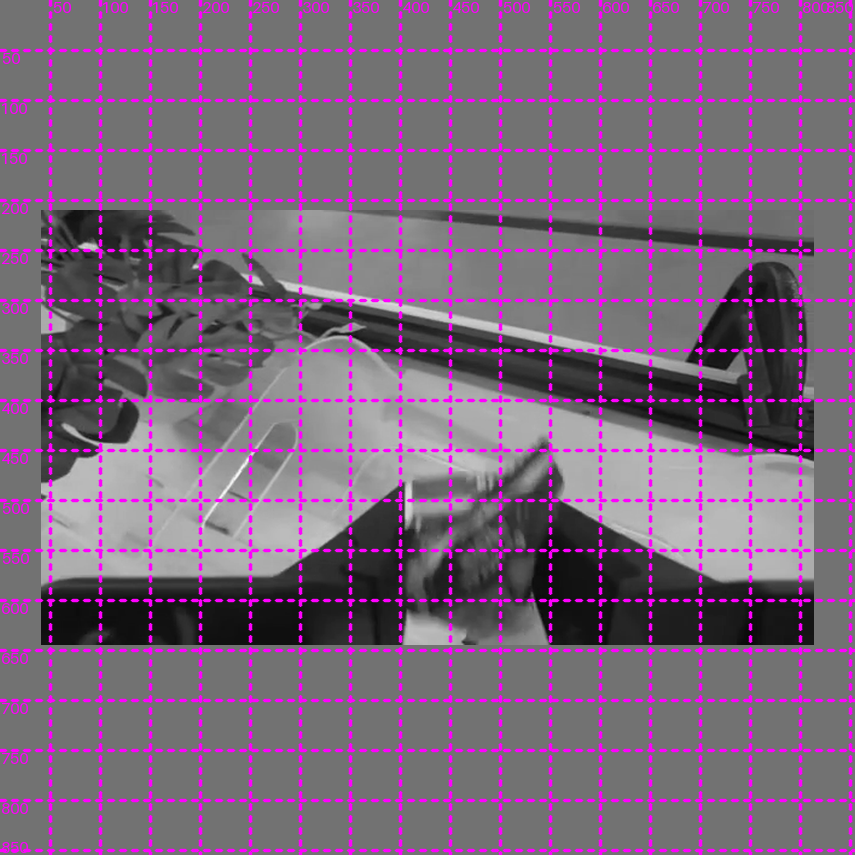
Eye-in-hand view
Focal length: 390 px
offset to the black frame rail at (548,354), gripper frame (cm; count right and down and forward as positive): (+6.1, -1.6, +13.7)
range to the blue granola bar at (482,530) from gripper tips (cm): 3.3
